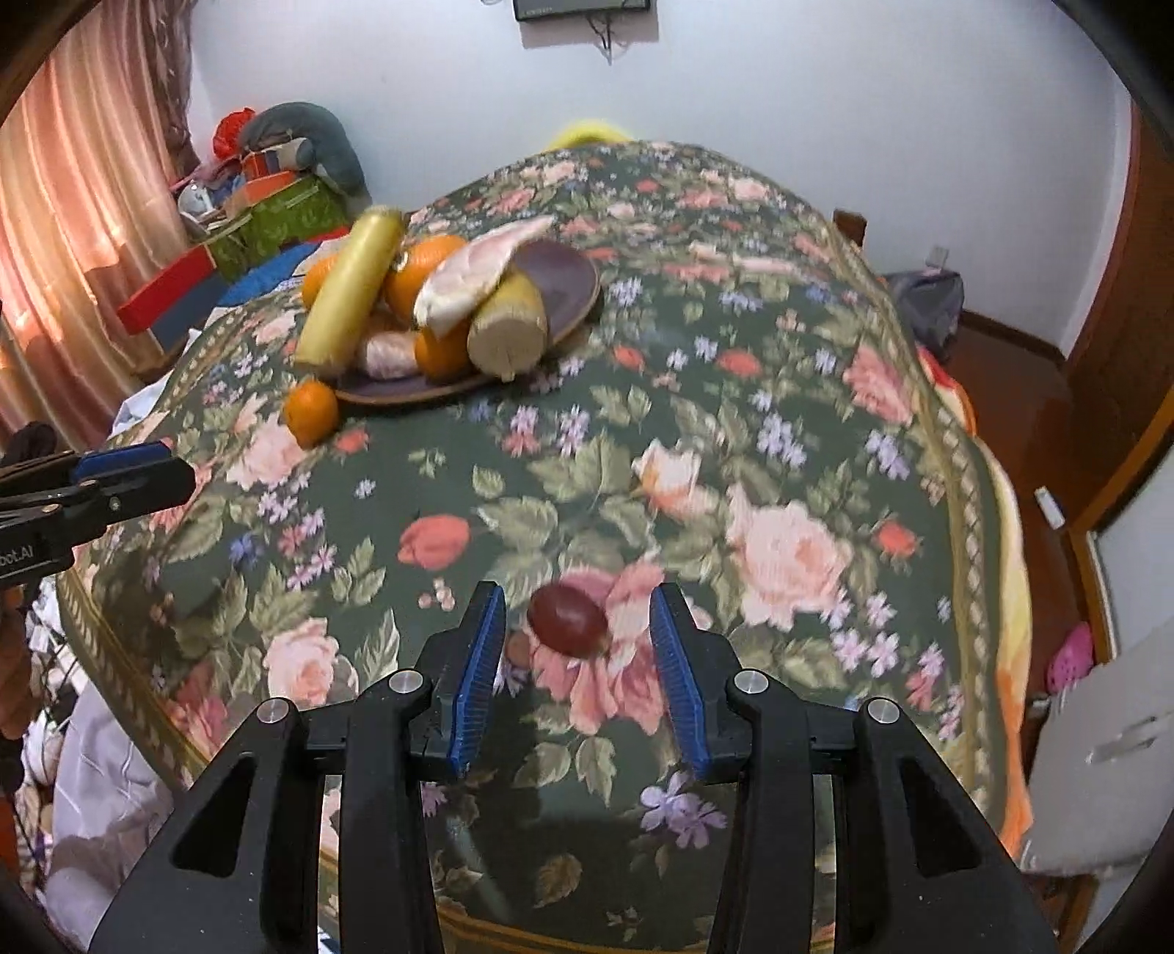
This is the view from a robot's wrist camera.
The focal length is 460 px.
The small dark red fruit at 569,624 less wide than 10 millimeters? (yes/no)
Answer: No.
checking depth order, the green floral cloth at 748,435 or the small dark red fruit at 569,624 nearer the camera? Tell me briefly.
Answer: The small dark red fruit is in front.
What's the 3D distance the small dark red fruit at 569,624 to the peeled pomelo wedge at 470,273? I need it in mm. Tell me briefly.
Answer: That's roughly 163 millimeters.
